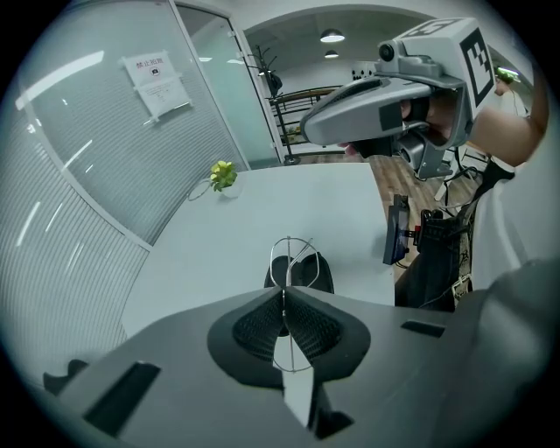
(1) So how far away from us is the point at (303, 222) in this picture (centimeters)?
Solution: About 37.3 cm.
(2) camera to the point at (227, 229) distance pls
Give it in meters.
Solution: 0.440 m, roughly.
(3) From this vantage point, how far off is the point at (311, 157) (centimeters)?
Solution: It's roughly 213.3 cm from the lens.
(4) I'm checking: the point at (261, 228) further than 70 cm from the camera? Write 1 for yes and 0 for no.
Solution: 0
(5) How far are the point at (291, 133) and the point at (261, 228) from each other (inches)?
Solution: 88.5 in or so.
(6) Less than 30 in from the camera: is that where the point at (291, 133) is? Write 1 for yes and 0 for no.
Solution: 0
